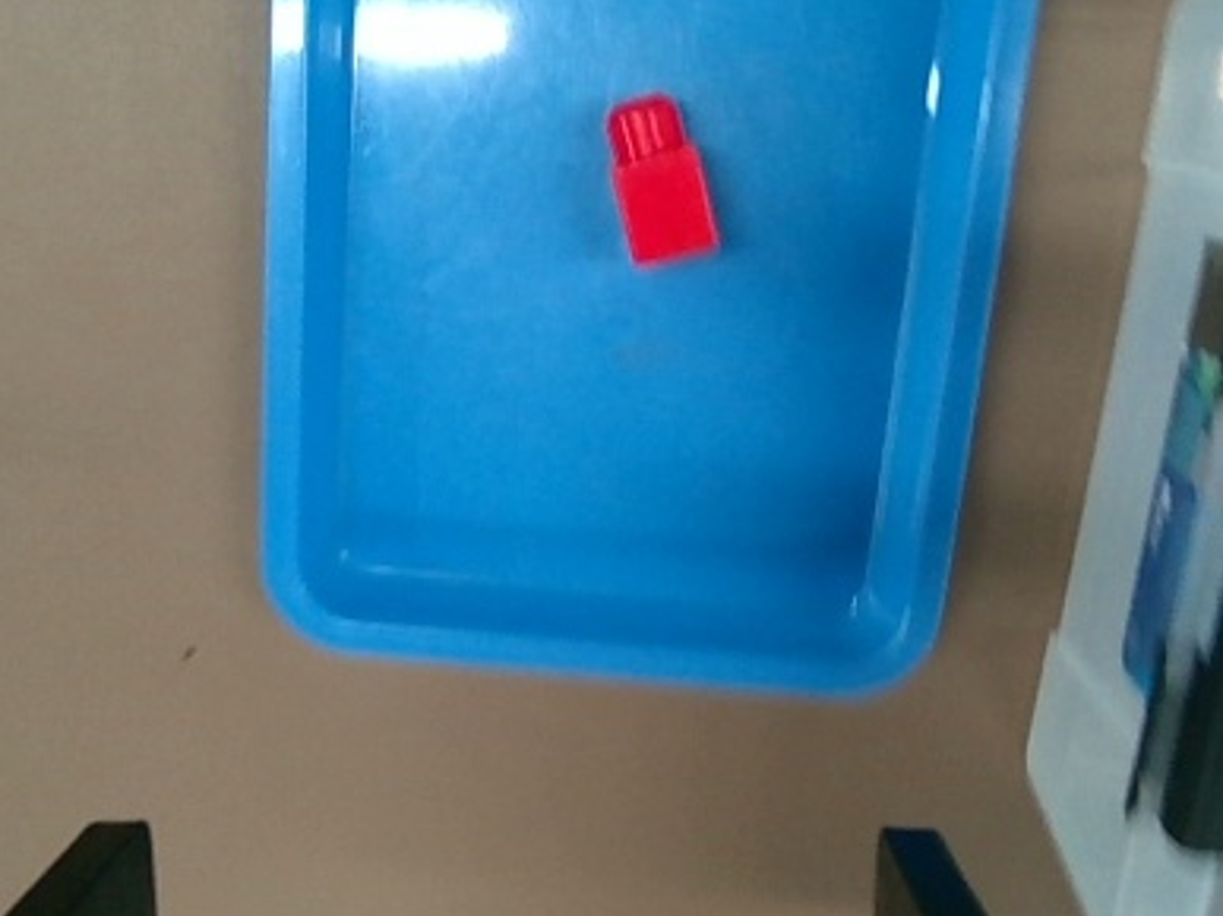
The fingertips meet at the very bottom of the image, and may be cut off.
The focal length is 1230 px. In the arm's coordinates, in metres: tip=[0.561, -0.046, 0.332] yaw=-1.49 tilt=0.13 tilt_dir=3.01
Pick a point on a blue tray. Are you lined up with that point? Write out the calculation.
Blue tray: pixel (557, 456)
Going straight down, the gripper lands at: (588, 416)
Offset right in the picture ≈ -0.012 m
Offset up in the picture ≈ -0.016 m
Picture right, in the arm's axes = (cos(yaw), sin(yaw)) = (cos(-1.49), sin(-1.49)) = (0.081, -0.997)
Picture up, in the arm's axes = (-sin(yaw), cos(yaw)) = (0.997, 0.081)
Move = offset right × picture right + offset up × picture up = -0.012 × (0.081, -0.997) + (-0.016) × (0.997, 0.081) = (-0.017, 0.011) m
Target = tip + move = (0.561, -0.046) + (-0.017, 0.011) = (0.544, -0.035) m
Length of the move = √((-0.017)² + 0.011²) = 0.02025 m
Lined up (within 0.02 m)? 0.02025 ≥ 0.02, so no
